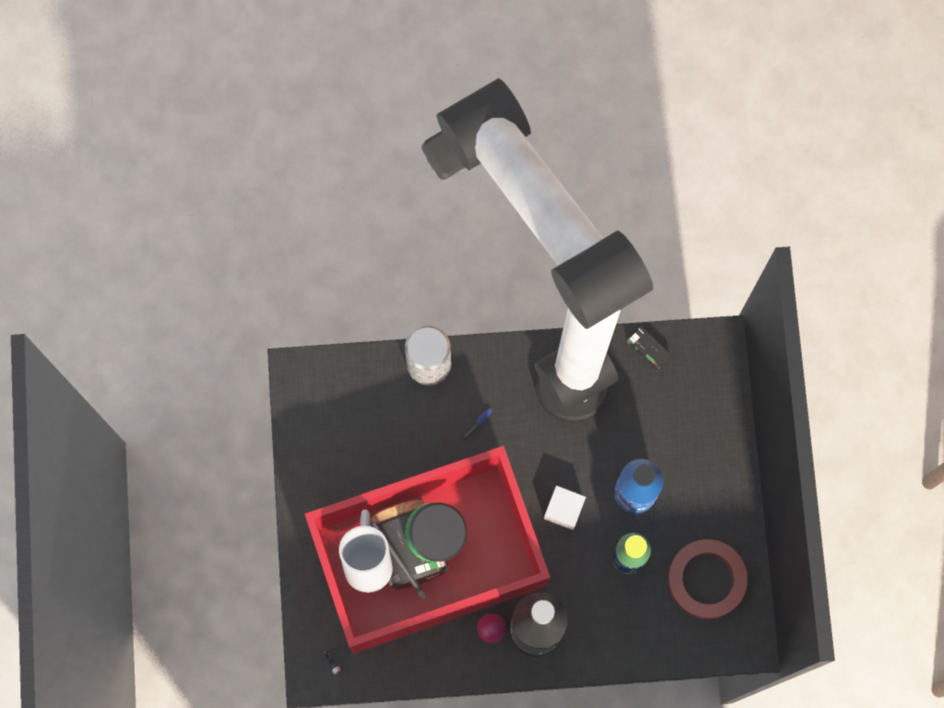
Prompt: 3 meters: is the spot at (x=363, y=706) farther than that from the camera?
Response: Yes

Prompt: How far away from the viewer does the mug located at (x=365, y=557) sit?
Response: 3.04 meters

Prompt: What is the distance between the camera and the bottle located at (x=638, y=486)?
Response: 2.99 meters

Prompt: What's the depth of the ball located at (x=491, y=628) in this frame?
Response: 3.06 meters

